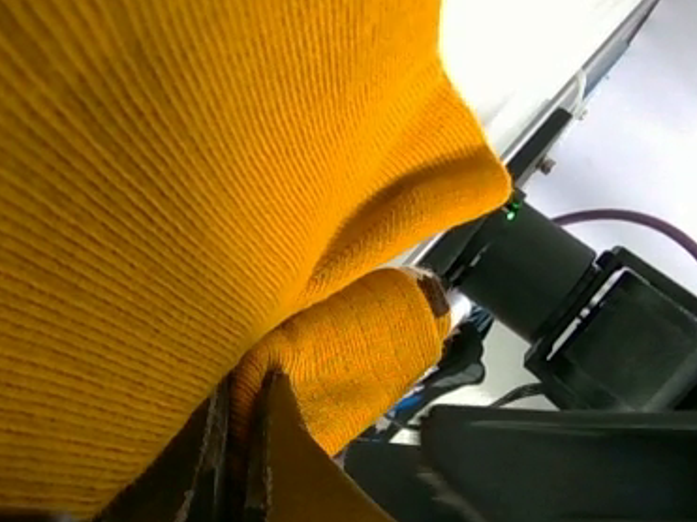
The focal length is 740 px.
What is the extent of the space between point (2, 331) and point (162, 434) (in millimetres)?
44

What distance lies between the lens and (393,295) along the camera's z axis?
0.513 feet

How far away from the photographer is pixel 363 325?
0.152 m

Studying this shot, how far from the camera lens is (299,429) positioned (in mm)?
107

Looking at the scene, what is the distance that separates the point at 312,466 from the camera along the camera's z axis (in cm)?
9.2

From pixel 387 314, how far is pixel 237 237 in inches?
2.36

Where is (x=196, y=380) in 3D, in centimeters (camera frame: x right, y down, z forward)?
(-2.4, 1.9, 11.2)

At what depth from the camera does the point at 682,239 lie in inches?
28.06

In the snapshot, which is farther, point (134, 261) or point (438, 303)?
point (438, 303)

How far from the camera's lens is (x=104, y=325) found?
0.082 metres

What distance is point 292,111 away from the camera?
9.5cm

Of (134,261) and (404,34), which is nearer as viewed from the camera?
(134,261)

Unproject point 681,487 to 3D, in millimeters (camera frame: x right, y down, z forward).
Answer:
(73, 50, 166)

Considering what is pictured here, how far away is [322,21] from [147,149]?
29mm

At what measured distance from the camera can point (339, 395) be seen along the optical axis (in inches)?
5.95

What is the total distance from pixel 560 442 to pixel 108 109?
0.432ft

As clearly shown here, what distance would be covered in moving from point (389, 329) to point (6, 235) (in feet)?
0.332

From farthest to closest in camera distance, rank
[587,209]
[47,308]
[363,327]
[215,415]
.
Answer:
[587,209] > [363,327] > [215,415] > [47,308]

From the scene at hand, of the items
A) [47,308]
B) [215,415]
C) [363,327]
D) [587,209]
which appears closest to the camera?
[47,308]

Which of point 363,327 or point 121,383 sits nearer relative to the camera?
point 121,383

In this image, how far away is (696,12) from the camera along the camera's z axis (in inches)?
23.24

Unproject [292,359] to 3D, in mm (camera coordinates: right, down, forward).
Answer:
(-11, 20, 145)
